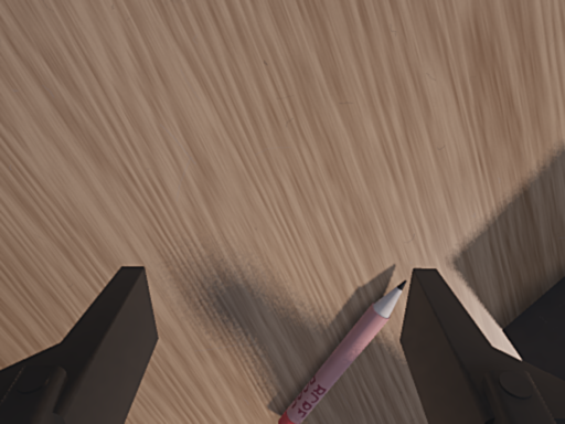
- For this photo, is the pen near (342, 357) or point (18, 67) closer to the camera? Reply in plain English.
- Point (18, 67) is the nearer one.
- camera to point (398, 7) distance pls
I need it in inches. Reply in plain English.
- Somewhere near 5.5 in.
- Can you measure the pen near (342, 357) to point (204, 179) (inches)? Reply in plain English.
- Around 4.4 in.
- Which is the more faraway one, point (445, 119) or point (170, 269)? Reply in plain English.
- That's point (170, 269).
